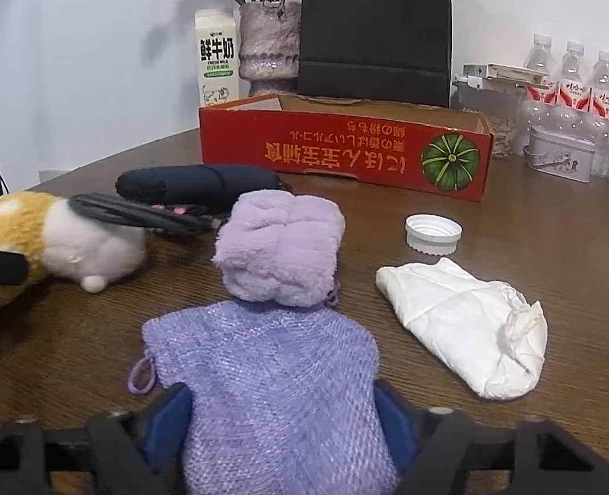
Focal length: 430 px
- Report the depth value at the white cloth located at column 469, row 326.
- about 19.8 centimetres
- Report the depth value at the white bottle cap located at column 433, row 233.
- about 28.6 centimetres
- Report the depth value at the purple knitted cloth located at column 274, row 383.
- about 14.2 centimetres
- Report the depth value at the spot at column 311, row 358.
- about 15.2 centimetres
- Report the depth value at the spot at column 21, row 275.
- about 18.4 centimetres
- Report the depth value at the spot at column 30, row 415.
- about 14.6 centimetres
